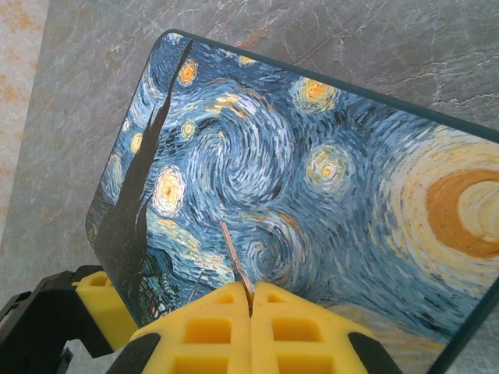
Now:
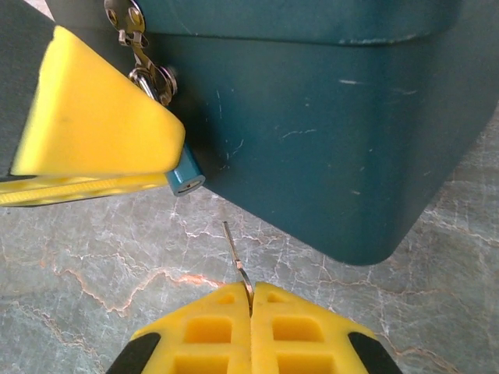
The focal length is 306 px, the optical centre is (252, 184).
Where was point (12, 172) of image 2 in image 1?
out of view
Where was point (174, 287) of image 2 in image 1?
out of view
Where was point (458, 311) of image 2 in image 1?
out of view
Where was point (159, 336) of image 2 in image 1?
on the gripper
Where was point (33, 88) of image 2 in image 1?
out of view
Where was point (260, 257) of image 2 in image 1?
out of view
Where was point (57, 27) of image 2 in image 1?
moved
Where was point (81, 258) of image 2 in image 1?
out of view
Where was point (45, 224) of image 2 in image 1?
out of view
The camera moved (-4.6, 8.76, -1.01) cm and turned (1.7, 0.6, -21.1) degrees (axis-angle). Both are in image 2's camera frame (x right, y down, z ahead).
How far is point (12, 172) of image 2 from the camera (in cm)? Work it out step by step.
Match in image 1: out of view, so can't triangulate
Estimated depth ≈ 6.5 cm
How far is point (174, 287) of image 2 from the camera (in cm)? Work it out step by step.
Match in image 1: out of view, so can't triangulate
Estimated depth ≈ 20.3 cm
